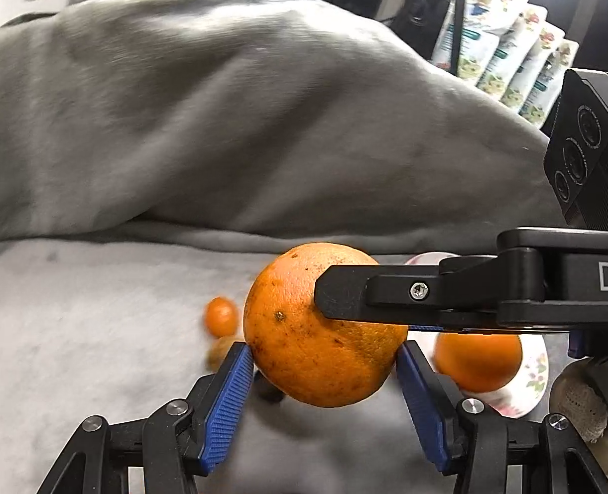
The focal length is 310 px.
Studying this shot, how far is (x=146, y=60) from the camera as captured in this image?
5.76 inches

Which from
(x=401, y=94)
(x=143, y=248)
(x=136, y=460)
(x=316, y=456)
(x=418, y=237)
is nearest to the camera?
(x=136, y=460)

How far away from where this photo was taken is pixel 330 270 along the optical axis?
0.107 metres

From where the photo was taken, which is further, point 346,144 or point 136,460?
point 346,144

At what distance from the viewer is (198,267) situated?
0.239 m

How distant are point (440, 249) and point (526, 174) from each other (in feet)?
0.476

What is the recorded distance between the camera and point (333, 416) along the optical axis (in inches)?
6.87

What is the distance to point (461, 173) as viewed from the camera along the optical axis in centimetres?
26.8

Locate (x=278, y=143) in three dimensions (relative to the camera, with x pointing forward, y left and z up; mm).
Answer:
(223, 20, 79)

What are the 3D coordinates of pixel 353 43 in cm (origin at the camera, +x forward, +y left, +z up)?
(18.4, -3.3, 14.8)

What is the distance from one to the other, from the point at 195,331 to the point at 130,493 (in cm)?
11.9

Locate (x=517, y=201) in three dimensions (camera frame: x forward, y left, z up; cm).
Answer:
(31.4, -26.6, 6.2)

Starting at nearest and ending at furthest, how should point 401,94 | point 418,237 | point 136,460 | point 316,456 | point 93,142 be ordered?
1. point 136,460
2. point 316,456
3. point 93,142
4. point 401,94
5. point 418,237

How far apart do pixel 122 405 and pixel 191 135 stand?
0.178 metres

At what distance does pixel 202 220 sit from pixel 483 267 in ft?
0.798

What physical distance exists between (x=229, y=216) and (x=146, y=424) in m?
0.217

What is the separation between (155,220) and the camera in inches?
9.74

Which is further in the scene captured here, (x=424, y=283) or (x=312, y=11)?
(x=312, y=11)

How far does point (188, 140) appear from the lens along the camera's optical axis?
19.0 cm

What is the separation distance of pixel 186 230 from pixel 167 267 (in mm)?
41

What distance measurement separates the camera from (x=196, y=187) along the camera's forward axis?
23.0cm

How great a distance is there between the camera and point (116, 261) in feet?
0.718

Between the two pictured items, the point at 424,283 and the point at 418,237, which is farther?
the point at 418,237
